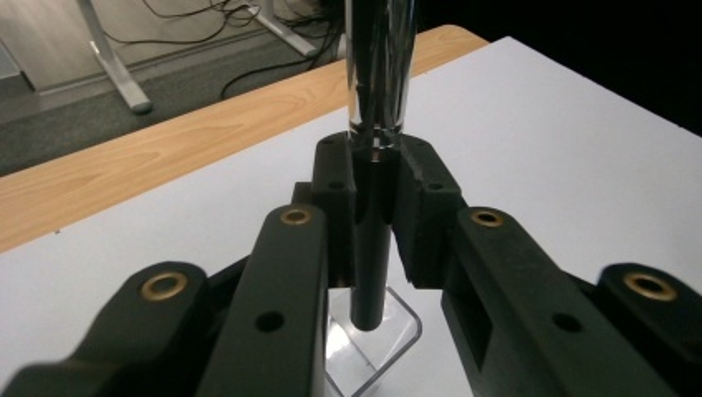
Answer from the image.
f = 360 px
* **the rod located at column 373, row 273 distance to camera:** 121 mm
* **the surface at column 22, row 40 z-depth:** 1380 mm
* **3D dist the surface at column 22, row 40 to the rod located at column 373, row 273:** 1902 mm
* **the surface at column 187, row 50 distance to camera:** 1616 mm
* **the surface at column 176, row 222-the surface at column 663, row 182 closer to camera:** the surface at column 176, row 222
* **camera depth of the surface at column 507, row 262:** 66 mm
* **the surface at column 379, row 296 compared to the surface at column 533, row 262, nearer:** the surface at column 533, row 262
